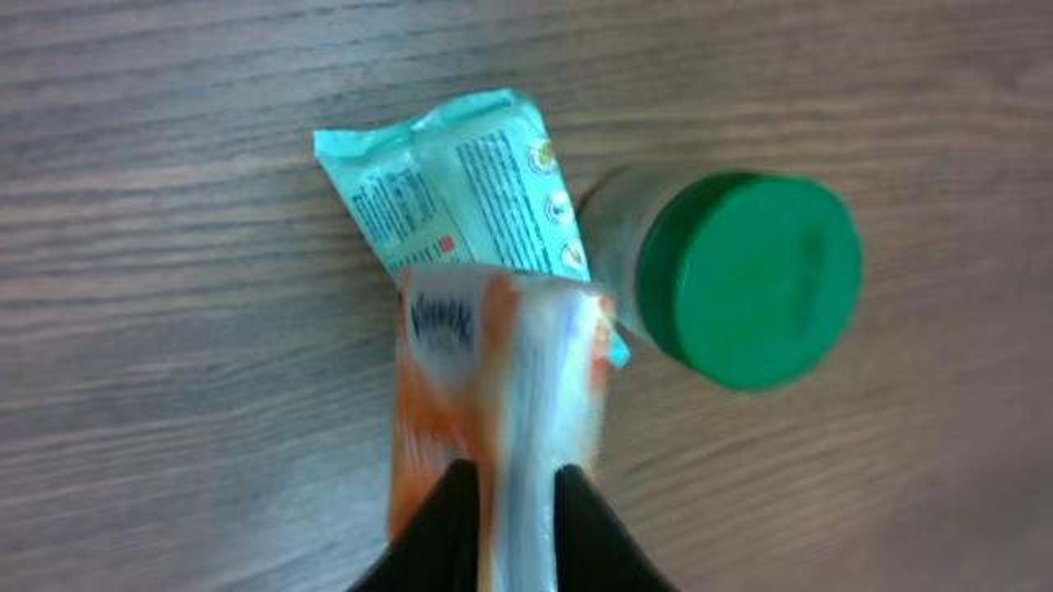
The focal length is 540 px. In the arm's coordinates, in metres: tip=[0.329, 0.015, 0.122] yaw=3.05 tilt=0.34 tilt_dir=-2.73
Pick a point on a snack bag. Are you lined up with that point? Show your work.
Snack bag: pixel (532, 347)
Spot straight below the gripper: (427, 300)
Gap right in the image: about 0.002 m
Gap up in the image: about 0.026 m, after correcting for the viewing angle (in raw pixels, the point is below the landing spot)
Image right, in the arm's axes = (cos(yaw), sin(yaw)) = (cos(3.05), sin(3.05)) = (-0.996, 0.091)
Image up, in the arm's axes = (-sin(yaw), cos(yaw)) = (-0.091, -0.996)
Move = gap right * image right + gap up * image up = 0.002 * (-0.996, 0.091) + 0.026 * (-0.091, -0.996) = (-0.004, -0.026) m
Target = tip + move = (0.329, 0.015) + (-0.004, -0.026) = (0.325, -0.011) m
Length of the move = sqrt((-0.004)^2 + (-0.026)^2) = 0.026 m
Lined up (within 0.02 m)? 0.026 >= 0.02, so no
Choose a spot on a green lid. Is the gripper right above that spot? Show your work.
Green lid: pixel (751, 257)
Spot straight below the gripper: (427, 300)
Gap right in the image: about 0.082 m
Gap up in the image: about 0.029 m
Image right, in the arm's axes = (cos(yaw), sin(yaw)) = (cos(3.05), sin(3.05)) = (-0.996, 0.091)
Image up, in the arm's axes = (-sin(yaw), cos(yaw)) = (-0.091, -0.996)
Move = gap right * image right + gap up * image up = 0.082 * (-0.996, 0.091) + 0.029 * (-0.091, -0.996) = (-0.084, -0.021) m
Target = tip + move = (0.329, 0.015) + (-0.084, -0.021) = (0.245, -0.006) m
Length of the move = sqrt((-0.084)^2 + (-0.021)^2) = 0.087 m
Lined up (within 0.02 m)? 0.087 >= 0.02, so no
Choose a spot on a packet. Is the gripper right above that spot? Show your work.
Packet: pixel (448, 180)
Spot straight below the gripper: (427, 300)
Gap right in the image: about 0.006 m
Gap up in the image: about 0.048 m
Image right, in the arm's axes = (cos(yaw), sin(yaw)) = (cos(3.05), sin(3.05)) = (-0.996, 0.091)
Image up, in the arm's axes = (-sin(yaw), cos(yaw)) = (-0.091, -0.996)
Move = gap right * image right + gap up * image up = 0.006 * (-0.996, 0.091) + 0.048 * (-0.091, -0.996) = (-0.010, -0.047) m
Target = tip + move = (0.329, 0.015) + (-0.010, -0.047) = (0.319, -0.032) m
Length of the move = sqrt((-0.010)^2 + (-0.047)^2) = 0.048 m
Lined up (within 0.02 m)? 0.048 >= 0.02, so no
